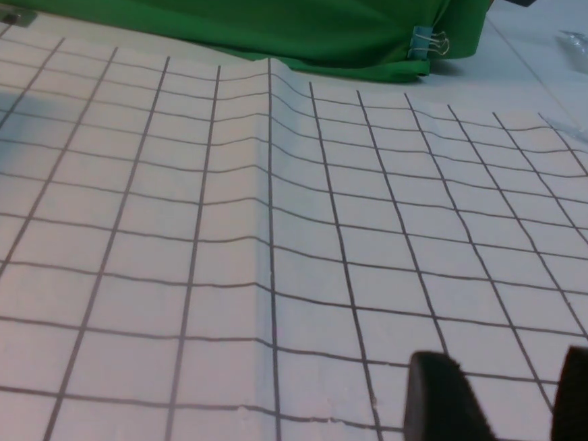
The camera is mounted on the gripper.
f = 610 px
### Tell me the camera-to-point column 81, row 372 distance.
The depth is 29.4 centimeters.

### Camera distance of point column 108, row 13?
The depth is 57.8 centimeters.

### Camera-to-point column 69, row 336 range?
Around 31.0 centimeters.

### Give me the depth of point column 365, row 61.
Roughly 61.5 centimeters.

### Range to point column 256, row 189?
43.1 centimeters or so.

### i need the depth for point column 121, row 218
Point column 121, row 218 sits about 39.0 centimeters away.

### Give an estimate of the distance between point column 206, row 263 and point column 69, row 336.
Roughly 9.2 centimeters.

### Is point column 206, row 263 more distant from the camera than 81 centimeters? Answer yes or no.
No

